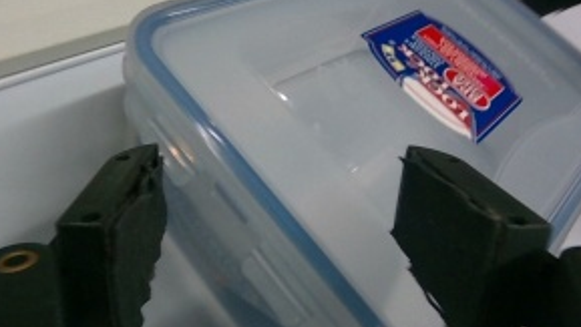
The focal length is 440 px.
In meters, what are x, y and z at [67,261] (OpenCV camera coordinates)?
(-0.036, 0.016, 0.066)

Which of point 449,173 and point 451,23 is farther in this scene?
point 451,23

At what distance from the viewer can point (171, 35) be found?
4.80 inches

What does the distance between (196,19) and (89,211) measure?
7.9 centimetres

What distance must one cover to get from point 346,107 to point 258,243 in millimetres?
49

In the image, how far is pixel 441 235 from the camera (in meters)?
0.085

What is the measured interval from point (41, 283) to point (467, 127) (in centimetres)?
12.6

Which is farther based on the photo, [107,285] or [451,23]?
[451,23]

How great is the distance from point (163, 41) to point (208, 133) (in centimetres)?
3.5

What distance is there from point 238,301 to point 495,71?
0.416ft

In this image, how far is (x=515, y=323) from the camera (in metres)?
0.078

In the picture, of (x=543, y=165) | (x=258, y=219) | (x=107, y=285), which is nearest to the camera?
(x=107, y=285)

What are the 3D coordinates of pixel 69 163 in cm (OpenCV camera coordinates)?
(-8.4, 0.0, 15.8)

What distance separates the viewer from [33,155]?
15.4 cm

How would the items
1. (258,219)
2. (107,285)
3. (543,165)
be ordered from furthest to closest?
1. (543,165)
2. (258,219)
3. (107,285)

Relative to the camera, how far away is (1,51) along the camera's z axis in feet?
0.531

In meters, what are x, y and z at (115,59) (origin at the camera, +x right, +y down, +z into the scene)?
(-0.081, -0.049, 0.195)

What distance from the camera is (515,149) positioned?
14.8cm

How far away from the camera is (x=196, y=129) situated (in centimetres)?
10.2

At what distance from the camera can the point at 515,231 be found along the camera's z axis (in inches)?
2.84

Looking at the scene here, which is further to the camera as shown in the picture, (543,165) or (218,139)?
(543,165)

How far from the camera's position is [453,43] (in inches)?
6.67

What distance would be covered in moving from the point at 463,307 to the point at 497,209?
19 millimetres
